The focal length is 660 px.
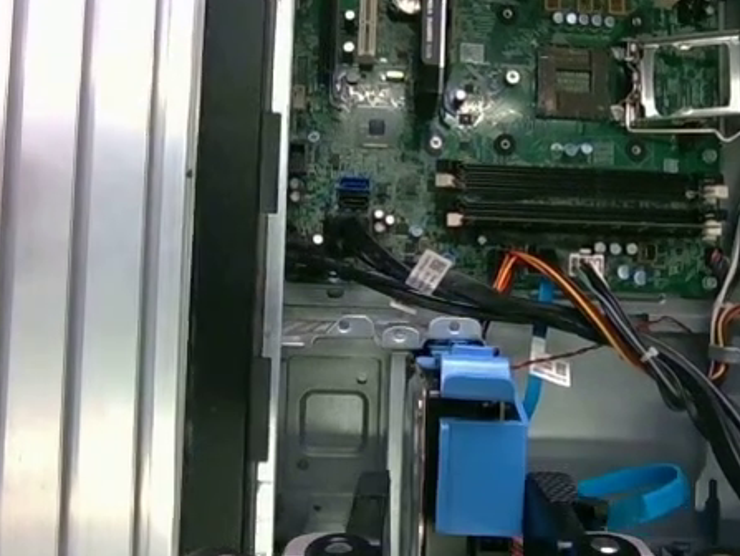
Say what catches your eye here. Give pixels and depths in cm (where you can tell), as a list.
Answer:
- blue ribbon cable (638, 490)
- slatted table (55, 260): 37.7 cm
- motherboard (552, 93): 35.6 cm

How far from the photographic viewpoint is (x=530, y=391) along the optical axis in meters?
0.305

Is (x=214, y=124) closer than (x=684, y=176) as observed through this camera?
Yes

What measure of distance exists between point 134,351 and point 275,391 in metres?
0.198

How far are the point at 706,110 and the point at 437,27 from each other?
0.160 metres

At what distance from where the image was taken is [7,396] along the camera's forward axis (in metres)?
0.376

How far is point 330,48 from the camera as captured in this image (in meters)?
0.350

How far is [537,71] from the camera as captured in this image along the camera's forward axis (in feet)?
1.172

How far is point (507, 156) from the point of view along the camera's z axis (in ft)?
1.174

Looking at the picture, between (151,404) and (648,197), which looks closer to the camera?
(648,197)

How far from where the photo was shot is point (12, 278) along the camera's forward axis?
0.377m

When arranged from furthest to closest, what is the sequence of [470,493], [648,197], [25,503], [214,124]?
[25,503]
[648,197]
[214,124]
[470,493]

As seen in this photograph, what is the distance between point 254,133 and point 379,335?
75 millimetres

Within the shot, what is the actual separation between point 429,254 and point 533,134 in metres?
0.122

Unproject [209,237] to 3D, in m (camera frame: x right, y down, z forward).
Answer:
(-0.048, -0.012, 0.200)

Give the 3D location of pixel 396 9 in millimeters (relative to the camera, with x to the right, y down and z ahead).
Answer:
(14, -146, 351)

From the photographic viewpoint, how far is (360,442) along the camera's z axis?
1.215ft

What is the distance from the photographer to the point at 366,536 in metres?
0.118
